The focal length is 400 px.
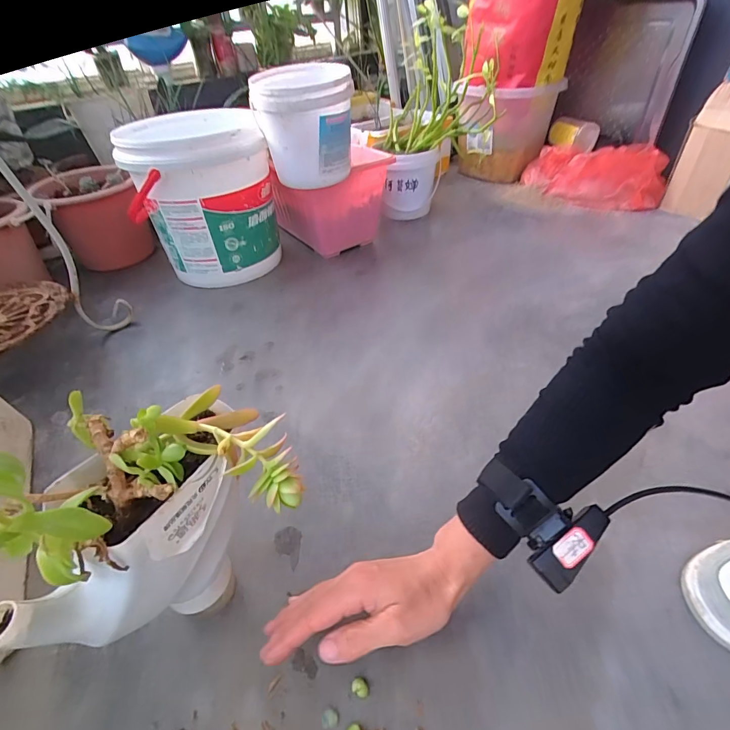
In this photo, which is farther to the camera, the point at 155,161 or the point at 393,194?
the point at 393,194

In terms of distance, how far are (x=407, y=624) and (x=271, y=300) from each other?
59.7 cm

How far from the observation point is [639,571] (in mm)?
366

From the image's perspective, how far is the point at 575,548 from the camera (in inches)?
12.11

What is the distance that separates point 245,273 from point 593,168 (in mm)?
831

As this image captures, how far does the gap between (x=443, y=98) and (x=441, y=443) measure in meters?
0.991

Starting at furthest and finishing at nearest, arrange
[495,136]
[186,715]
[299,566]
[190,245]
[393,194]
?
[495,136] > [393,194] > [190,245] > [299,566] > [186,715]

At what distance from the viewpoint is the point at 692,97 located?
91.8 centimetres

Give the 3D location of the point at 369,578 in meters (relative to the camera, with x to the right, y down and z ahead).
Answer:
(0.003, 0.159, 0.303)

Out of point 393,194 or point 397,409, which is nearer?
point 397,409

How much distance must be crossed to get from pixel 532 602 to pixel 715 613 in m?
0.133

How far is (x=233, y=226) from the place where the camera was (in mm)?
708

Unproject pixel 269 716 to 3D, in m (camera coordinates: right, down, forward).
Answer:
(-0.072, 0.264, 0.304)

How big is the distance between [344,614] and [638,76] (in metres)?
1.335

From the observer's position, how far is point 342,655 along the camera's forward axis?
28.5cm

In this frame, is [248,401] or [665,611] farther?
[248,401]

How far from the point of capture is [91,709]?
0.316m

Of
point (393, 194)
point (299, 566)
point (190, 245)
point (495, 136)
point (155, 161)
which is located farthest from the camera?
point (495, 136)

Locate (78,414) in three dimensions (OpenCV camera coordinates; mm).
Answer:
(-192, 33, 272)

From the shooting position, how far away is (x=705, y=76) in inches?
35.70

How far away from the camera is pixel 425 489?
439 millimetres

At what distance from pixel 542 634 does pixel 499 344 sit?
1.279 ft

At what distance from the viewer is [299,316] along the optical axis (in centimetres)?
70.6
